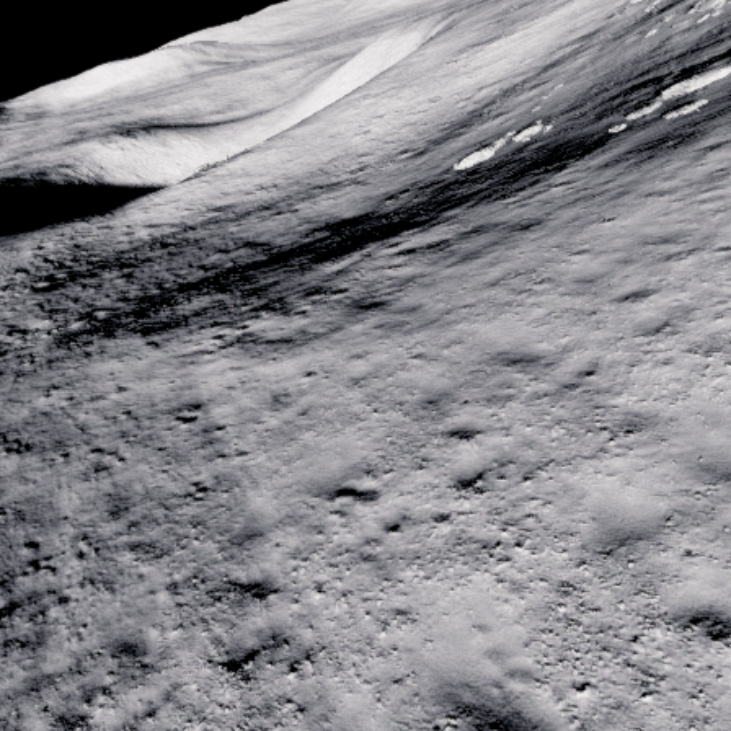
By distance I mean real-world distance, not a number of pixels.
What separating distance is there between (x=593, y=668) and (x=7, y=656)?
31.1 feet

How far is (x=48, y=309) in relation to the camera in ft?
96.9

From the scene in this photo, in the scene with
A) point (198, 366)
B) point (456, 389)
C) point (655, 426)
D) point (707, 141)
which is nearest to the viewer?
point (655, 426)

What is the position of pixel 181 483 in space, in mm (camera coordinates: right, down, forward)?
(-4063, 2542, 11587)

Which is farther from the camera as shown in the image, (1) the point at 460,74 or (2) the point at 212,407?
(1) the point at 460,74

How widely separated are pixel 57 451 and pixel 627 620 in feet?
48.1

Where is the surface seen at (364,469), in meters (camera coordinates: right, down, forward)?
(-0.05, 1.81, 9.70)

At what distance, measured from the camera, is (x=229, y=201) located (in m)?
42.1

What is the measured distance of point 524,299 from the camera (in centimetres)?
1161

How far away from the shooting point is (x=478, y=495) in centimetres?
829

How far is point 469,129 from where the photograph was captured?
3144 centimetres

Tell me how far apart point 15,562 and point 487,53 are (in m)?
49.7

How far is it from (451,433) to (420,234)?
1039 cm

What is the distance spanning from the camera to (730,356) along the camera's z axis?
27.1 feet

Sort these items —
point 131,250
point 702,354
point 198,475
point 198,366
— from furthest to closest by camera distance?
1. point 131,250
2. point 198,366
3. point 198,475
4. point 702,354

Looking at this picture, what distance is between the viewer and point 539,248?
13023mm

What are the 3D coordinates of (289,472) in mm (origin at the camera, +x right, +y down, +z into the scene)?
(-1525, 2043, 10494)

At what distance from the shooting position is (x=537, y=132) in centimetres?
2294

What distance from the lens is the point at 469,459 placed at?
8878 mm

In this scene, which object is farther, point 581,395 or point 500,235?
point 500,235

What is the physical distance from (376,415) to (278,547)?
10.2 ft

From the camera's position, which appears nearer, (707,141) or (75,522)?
(75,522)

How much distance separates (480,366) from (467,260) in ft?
15.9
